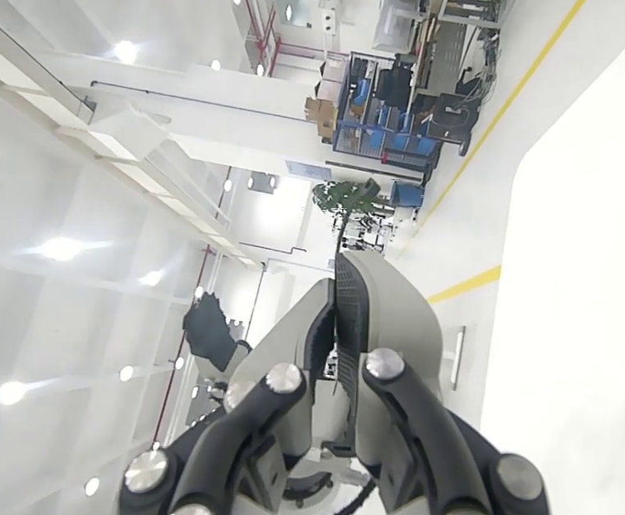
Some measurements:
[request] Depth of the spot at 276,306 from the viewer in m?
[reply] It's 7.48 m away.
[request] I want the one farther from the camera, the spot at 488,232 or the spot at 512,274.
[reply] The spot at 488,232 lies farther out.
[request] Along the camera's viewing axis, how much farther is the spot at 324,104 than the spot at 456,336 in m?
[reply] The spot at 324,104 is 1.61 m farther back.
[request] What's the z-distance of the spot at 445,241 from the camera in m?
[reply] Looks like 3.74 m.
[request] Can you tell how far the spot at 619,140 is from the camera in m?
[reply] It's about 0.44 m away.
